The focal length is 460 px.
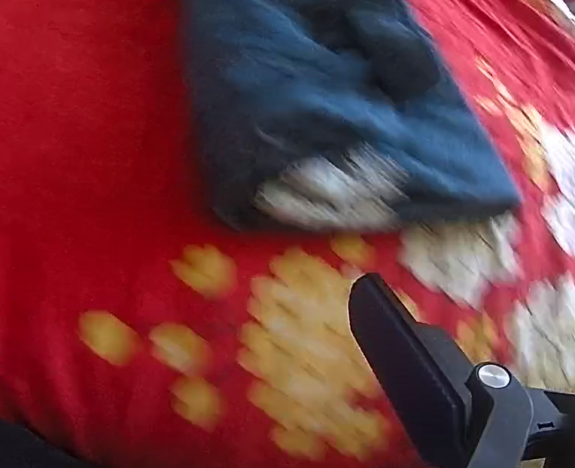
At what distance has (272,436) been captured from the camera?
176 mm

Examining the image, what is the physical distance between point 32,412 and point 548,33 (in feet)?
2.072

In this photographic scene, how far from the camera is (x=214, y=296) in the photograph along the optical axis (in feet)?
0.596

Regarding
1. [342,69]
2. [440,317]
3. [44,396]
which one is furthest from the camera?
[440,317]

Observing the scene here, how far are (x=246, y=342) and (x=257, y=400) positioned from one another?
0.080ft

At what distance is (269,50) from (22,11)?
0.144m

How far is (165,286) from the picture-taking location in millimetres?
175

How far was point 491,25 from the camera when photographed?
45.4 centimetres

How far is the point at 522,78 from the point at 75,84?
0.415 meters

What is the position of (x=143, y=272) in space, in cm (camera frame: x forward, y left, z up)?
(17.3, 5.5, -1.6)

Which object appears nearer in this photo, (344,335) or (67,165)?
(67,165)

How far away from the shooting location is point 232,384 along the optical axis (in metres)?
0.174

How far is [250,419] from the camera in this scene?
0.174 metres

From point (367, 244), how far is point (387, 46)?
0.094 meters

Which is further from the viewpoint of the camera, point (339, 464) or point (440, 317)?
point (440, 317)

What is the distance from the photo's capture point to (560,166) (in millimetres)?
328

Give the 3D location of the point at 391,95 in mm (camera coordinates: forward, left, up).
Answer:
(204, -50, 61)

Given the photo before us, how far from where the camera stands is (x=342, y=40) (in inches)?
8.60

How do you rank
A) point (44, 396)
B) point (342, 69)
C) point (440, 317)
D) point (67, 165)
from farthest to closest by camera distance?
point (440, 317) > point (342, 69) > point (67, 165) > point (44, 396)

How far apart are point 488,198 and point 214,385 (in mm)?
170

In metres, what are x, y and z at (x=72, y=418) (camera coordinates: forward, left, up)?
(0.149, 0.074, -0.072)

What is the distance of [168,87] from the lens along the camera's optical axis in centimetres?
21.5
